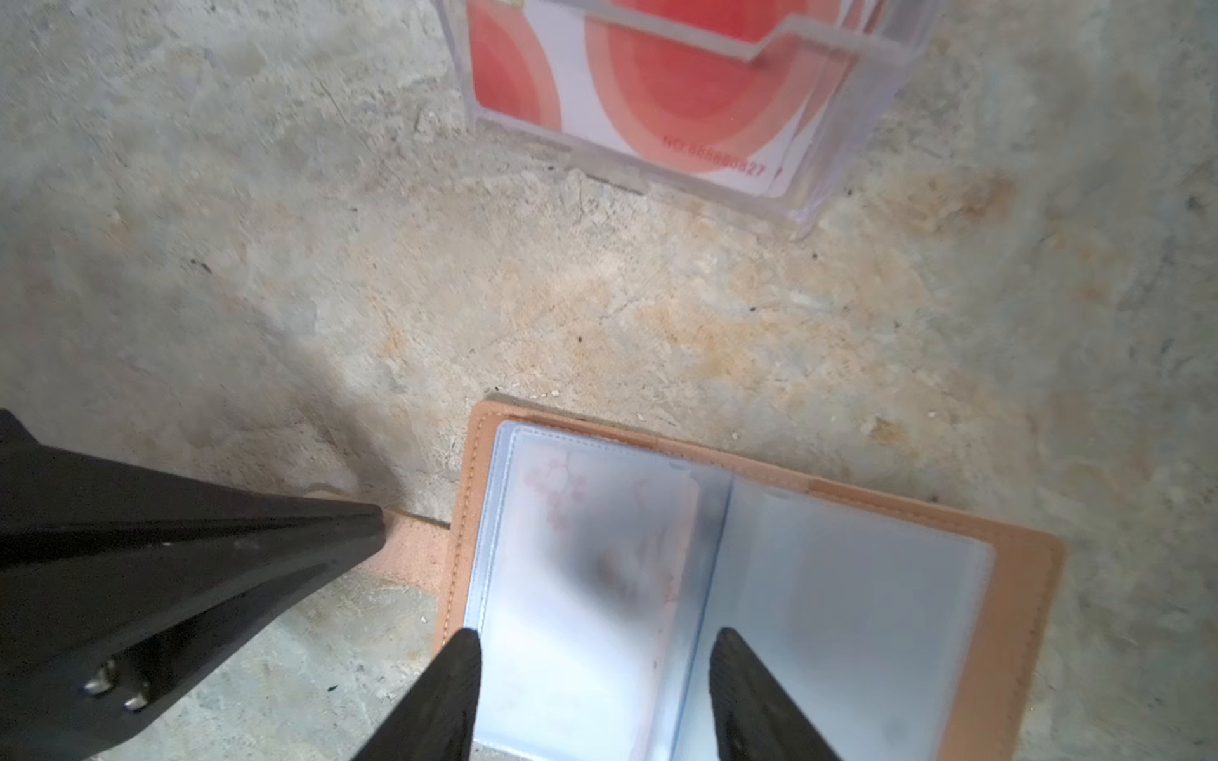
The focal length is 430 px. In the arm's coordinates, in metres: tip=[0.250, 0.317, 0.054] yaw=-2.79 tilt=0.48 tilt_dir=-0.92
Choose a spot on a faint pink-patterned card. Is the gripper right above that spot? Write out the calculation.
Faint pink-patterned card: pixel (592, 527)
Spot straight below the gripper: (610, 583)
Error right in the picture ≈ -0.005 m
Error up in the picture ≈ 0.016 m
Picture right, in the arm's axes = (cos(yaw), sin(yaw)) = (cos(-2.79), sin(-2.79)) = (-0.939, -0.344)
Picture up, in the arm's axes = (-sin(yaw), cos(yaw)) = (0.344, -0.939)
Move = error right · picture right + error up · picture up = -0.005 · (-0.939, -0.344) + 0.016 · (0.344, -0.939) = (0.010, -0.013) m
Goal = tip + move = (0.250, 0.317) + (0.010, -0.013) = (0.260, 0.304) m
Distance to move = √(0.010² + (-0.013)²) = 0.016 m
Lined up (within 0.02 m)? 0.016 < 0.02, so yes
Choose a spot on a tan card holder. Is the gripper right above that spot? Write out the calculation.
Tan card holder: pixel (1028, 592)
Spot straight below the gripper: (610, 583)
Error right in the picture ≈ 0.111 m
Error up in the picture ≈ 0.005 m (measured in the arm's xy plane; from this camera angle, the point appears below the landing spot)
Picture right, in the arm's axes = (cos(yaw), sin(yaw)) = (cos(-2.79), sin(-2.79)) = (-0.939, -0.344)
Picture up, in the arm's axes = (-sin(yaw), cos(yaw)) = (0.344, -0.939)
Move = error right · picture right + error up · picture up = 0.111 · (-0.939, -0.344) + 0.005 · (0.344, -0.939) = (-0.103, -0.043) m
Goal = tip + move = (0.250, 0.317) + (-0.103, -0.043) = (0.147, 0.274) m
Distance to move = √((-0.103)² + (-0.043)²) = 0.112 m
Lined up (within 0.02 m)? 0.112 ≥ 0.02, so no
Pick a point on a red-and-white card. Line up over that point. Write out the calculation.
Red-and-white card: pixel (660, 78)
Spot straight below the gripper: (610, 583)
Error right in the picture ≈ 0.014 m
Error up in the picture ≈ 0.123 m
Picture right, in the arm's axes = (cos(yaw), sin(yaw)) = (cos(-2.79), sin(-2.79)) = (-0.939, -0.344)
Picture up, in the arm's axes = (-sin(yaw), cos(yaw)) = (0.344, -0.939)
Move = error right · picture right + error up · picture up = 0.014 · (-0.939, -0.344) + 0.123 · (0.344, -0.939) = (0.029, -0.120) m
Goal = tip + move = (0.250, 0.317) + (0.029, -0.120) = (0.279, 0.197) m
Distance to move = √(0.029² + (-0.120)²) = 0.123 m
Lined up before the move (within 0.02 m)? 0.123 ≥ 0.02, so no
